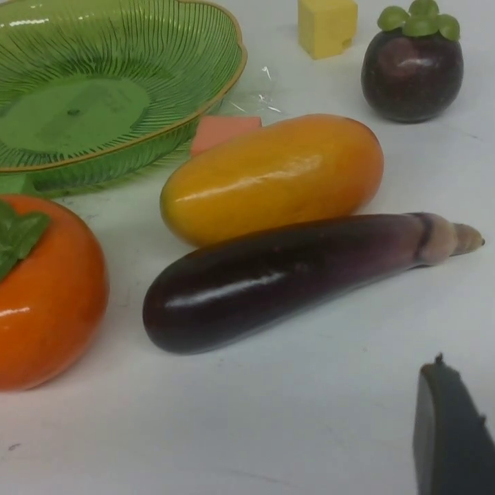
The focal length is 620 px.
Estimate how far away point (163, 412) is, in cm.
25.6
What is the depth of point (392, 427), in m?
0.243
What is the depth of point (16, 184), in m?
0.319
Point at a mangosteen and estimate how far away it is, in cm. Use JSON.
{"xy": [411, 69], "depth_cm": 36.6}
